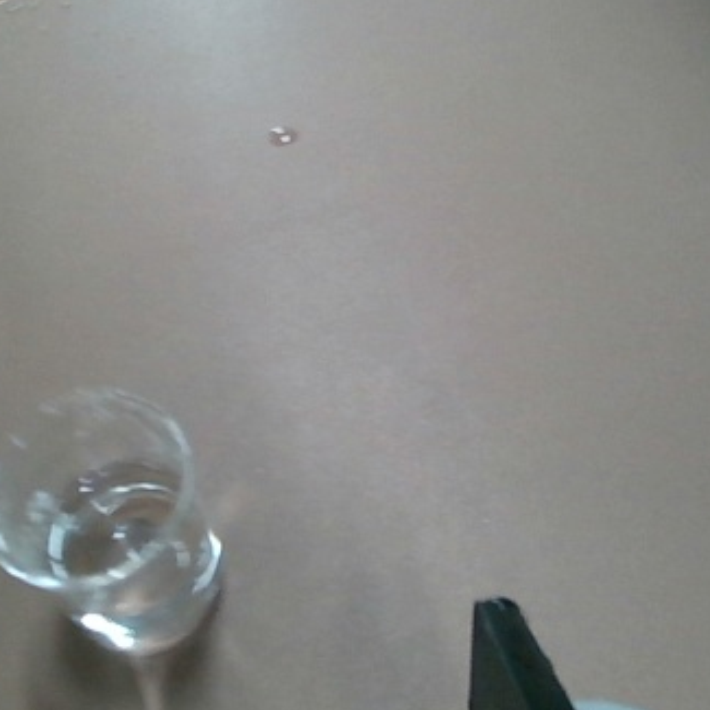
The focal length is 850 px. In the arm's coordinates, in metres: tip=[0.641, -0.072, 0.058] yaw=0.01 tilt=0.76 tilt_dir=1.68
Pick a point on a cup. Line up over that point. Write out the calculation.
Cup: at (90, 514)
Going straight down, the gripper lands at: (268, 691)
Gap right in the picture: about -0.052 m
Gap up in the picture: about 0.051 m
Picture right, in the arm's axes = (cos(yaw), sin(yaw)) = (cos(0.01), sin(0.01)) = (1.000, 0.010)
Picture up, in the arm's axes = (-sin(yaw), cos(yaw)) = (-0.010, 1.000)
Move = gap right * picture right + gap up * picture up = -0.052 * (1.000, 0.010) + 0.051 * (-0.010, 1.000) = (-0.053, 0.050) m
New position = tip + move = (0.641, -0.072) + (-0.053, 0.050) = (0.588, -0.022) m
Length of the move = sqrt((-0.053)^2 + 0.050^2) = 0.073 m
Already lined up (within 0.02 m)? 0.073 >= 0.02, so no
